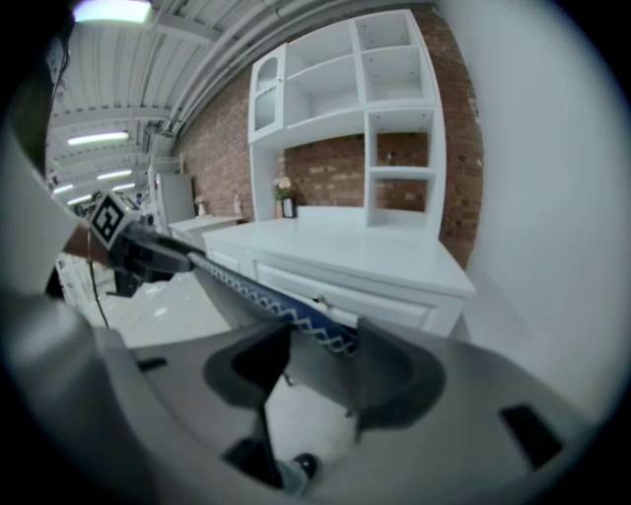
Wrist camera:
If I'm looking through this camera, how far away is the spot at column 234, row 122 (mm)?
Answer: 1133 millimeters.
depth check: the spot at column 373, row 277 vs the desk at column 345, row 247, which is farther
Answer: The desk at column 345, row 247.
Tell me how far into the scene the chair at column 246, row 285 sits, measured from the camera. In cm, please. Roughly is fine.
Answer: 11 centimeters.
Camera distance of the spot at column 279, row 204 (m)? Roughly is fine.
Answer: 1.01 meters.
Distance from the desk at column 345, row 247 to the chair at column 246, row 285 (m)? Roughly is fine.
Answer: 0.32 meters.
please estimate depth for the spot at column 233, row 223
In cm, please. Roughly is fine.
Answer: 131 centimeters.
